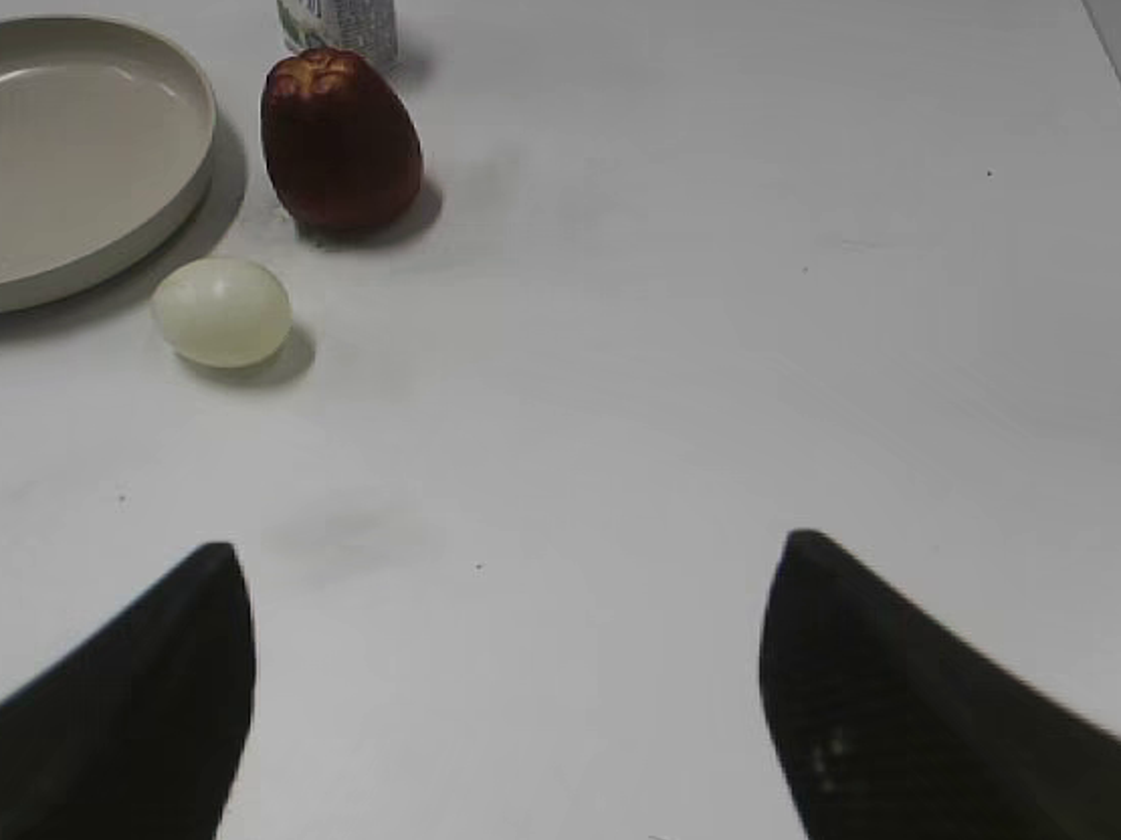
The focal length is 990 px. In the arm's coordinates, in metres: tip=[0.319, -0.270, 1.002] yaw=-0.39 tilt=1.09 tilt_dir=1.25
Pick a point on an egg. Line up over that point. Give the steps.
Egg: pixel (221, 311)
Spot straight below the gripper: below the picture
Gap right in the picture ≈ -0.125 m
Gap up in the picture ≈ 0.208 m
Picture right, in the arm's axes = (cos(yaw), sin(yaw)) = (cos(-0.39), sin(-0.39)) = (0.925, -0.380)
Picture up, in the arm's axes = (-sin(yaw), cos(yaw)) = (0.380, 0.925)
Move = gap right · picture right + gap up · picture up = -0.125 · (0.925, -0.380) + 0.208 · (0.380, 0.925) = (-0.037, 0.240) m
Target = tip + move = (0.319, -0.270) + (-0.037, 0.240) = (0.282, -0.030) m
Length of the move = √((-0.037)² + 0.240²) = 0.243 m
Lined up before the move (within 0.02 m)? 0.243 ≥ 0.02, so no
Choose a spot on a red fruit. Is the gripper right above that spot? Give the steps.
Red fruit: pixel (342, 138)
Spot straight below the gripper: below the picture
Gap right in the picture ≈ -0.082 m
Gap up in the picture ≈ 0.286 m
Picture right, in the arm's axes = (cos(yaw), sin(yaw)) = (cos(-0.39), sin(-0.39)) = (0.925, -0.380)
Picture up, in the arm's axes = (-sin(yaw), cos(yaw)) = (0.380, 0.925)
Move = gap right · picture right + gap up · picture up = -0.082 · (0.925, -0.380) + 0.286 · (0.380, 0.925) = (0.033, 0.296) m
Target = tip + move = (0.319, -0.270) + (0.033, 0.296) = (0.352, 0.026) m
Length of the move = √(0.033² + 0.296²) = 0.298 m
Lined up (within 0.02 m)? 0.298 ≥ 0.02, so no
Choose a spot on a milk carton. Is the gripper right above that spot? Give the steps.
Milk carton: pixel (338, 7)
Spot straight below the gripper: below the picture
Gap right in the picture ≈ -0.096 m
Gap up in the picture ≈ 0.401 m
Picture right, in the arm's axes = (cos(yaw), sin(yaw)) = (cos(-0.39), sin(-0.39)) = (0.925, -0.380)
Picture up, in the arm's axes = (-sin(yaw), cos(yaw)) = (0.380, 0.925)
Move = gap right · picture right + gap up · picture up = -0.096 · (0.925, -0.380) + 0.401 · (0.380, 0.925) = (0.064, 0.407) m
Target = tip + move = (0.319, -0.270) + (0.064, 0.407) = (0.383, 0.137) m
Length of the move = √(0.064² + 0.407²) = 0.412 m
Lined up (within 0.02 m)? 0.412 ≥ 0.02, so no
